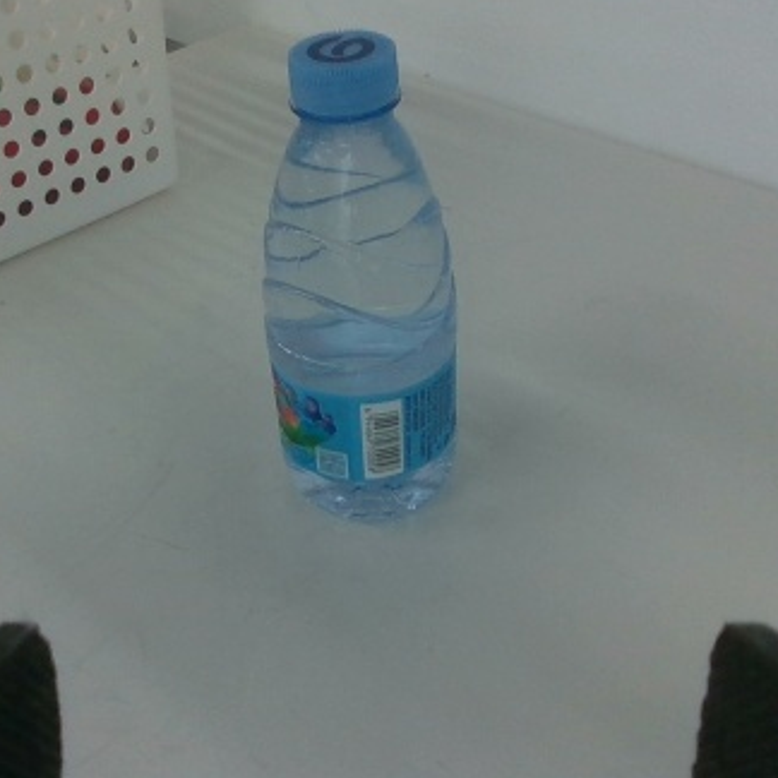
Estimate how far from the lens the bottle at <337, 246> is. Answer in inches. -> 12.5
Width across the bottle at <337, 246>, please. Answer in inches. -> 2.3
